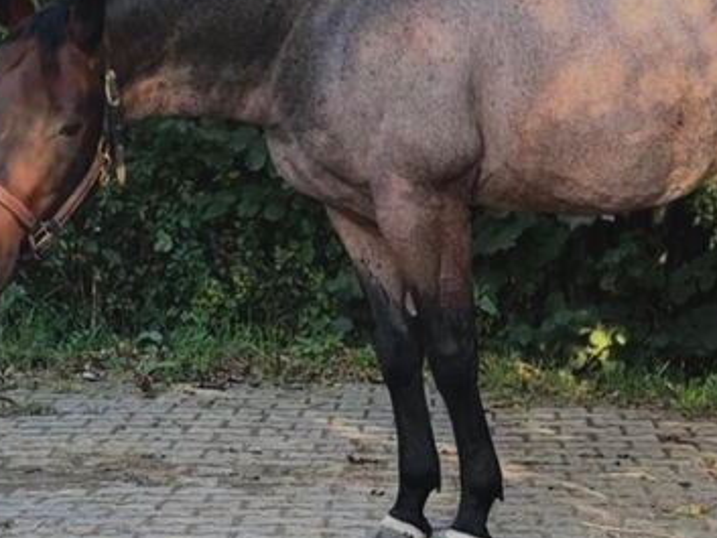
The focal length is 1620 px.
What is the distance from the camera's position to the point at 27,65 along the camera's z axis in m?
4.59

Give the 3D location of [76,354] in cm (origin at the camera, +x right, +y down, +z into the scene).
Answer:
(-152, 46, 893)

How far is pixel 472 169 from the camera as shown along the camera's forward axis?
4.72 metres

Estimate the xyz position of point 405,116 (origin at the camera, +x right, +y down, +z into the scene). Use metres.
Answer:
(0.13, -0.43, 4.62)

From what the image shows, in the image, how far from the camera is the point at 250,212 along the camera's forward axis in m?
8.99

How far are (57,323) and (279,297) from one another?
1.29 meters

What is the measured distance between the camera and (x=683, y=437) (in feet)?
22.7

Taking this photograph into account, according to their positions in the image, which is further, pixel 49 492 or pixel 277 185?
pixel 277 185

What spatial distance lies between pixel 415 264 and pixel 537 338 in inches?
158

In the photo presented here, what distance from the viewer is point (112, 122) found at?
468 cm

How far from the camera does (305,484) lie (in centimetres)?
597

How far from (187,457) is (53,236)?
2.01 m

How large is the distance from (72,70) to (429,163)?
1.03m

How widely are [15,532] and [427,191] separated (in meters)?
1.73

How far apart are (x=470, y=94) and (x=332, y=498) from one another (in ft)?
5.61

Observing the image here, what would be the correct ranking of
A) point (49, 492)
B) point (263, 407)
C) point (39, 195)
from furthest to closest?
point (263, 407) > point (49, 492) > point (39, 195)

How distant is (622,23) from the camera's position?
473 centimetres

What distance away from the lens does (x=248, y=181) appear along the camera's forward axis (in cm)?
910

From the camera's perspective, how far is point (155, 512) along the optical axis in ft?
18.0

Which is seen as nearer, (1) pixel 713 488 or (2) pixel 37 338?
(1) pixel 713 488

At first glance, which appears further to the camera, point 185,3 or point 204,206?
point 204,206

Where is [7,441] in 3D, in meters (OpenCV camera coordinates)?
(-1.44, 0.71, 6.82)

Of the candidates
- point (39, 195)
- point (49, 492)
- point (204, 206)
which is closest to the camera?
point (39, 195)
